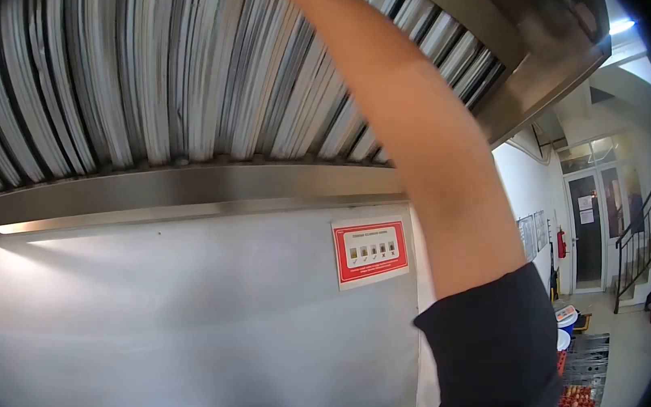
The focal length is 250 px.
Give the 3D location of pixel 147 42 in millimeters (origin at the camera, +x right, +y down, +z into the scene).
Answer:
(-265, -259, 250)

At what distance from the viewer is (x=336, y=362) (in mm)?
760

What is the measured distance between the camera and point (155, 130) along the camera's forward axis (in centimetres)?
37.2

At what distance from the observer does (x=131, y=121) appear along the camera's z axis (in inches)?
13.58

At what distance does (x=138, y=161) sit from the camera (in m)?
0.41

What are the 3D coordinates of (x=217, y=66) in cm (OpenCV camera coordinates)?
(-17.7, -23.9, 35.0)

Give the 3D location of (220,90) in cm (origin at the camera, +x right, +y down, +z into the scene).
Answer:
(-18.6, -21.0, 39.3)

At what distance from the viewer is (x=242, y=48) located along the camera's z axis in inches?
13.44

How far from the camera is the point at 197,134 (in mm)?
435

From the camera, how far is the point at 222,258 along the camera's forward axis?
601 millimetres

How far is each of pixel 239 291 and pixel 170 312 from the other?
21.7 cm

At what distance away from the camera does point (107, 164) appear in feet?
1.26

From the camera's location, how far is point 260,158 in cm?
59.5

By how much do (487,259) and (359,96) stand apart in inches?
5.55
